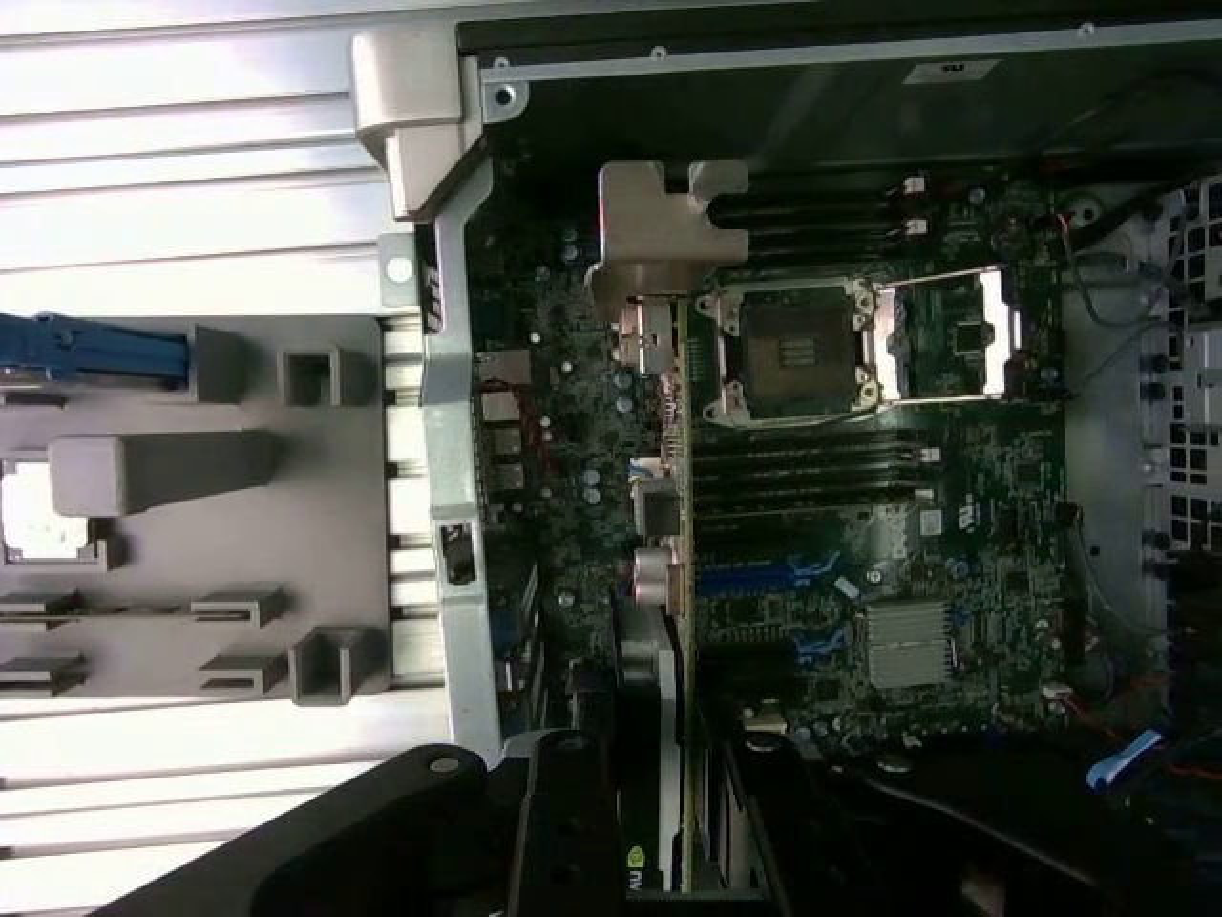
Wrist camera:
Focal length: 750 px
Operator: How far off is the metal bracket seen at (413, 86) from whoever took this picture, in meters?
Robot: 0.234
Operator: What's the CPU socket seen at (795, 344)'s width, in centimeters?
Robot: 7.9
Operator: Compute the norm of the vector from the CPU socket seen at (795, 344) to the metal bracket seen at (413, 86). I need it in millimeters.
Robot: 228
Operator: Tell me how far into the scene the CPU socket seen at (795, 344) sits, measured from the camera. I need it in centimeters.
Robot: 38.9
